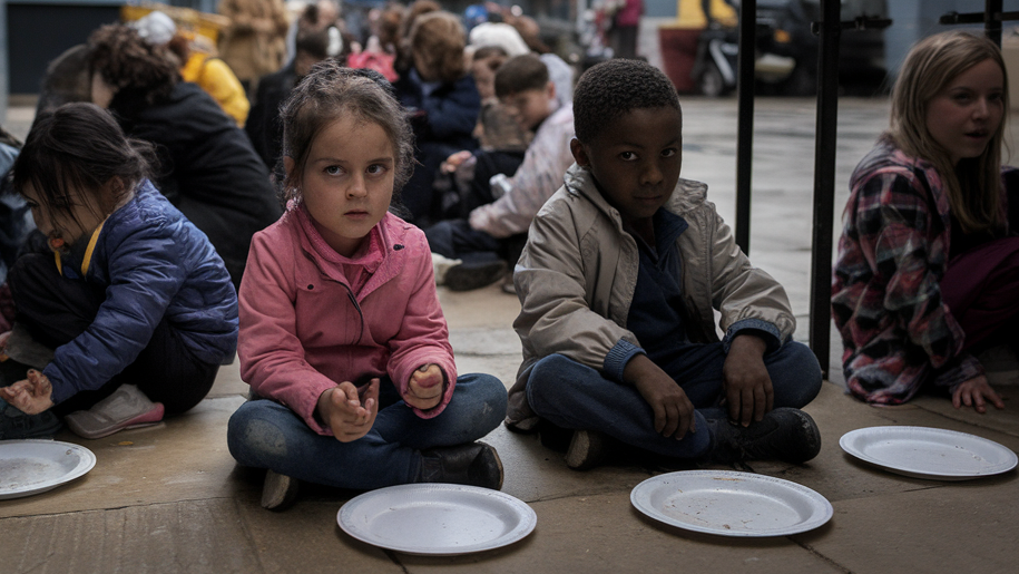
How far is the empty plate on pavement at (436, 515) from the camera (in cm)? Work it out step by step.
Endpoints: (337, 519), (536, 519)
True size ≈ 39.3 cm
Apparent size = 536 - 337 = 199 px
Focal length ≈ 1120 px
Distance = focal length × true size / apparent size = 1120 × 39.3 / 199 = 221.2 cm
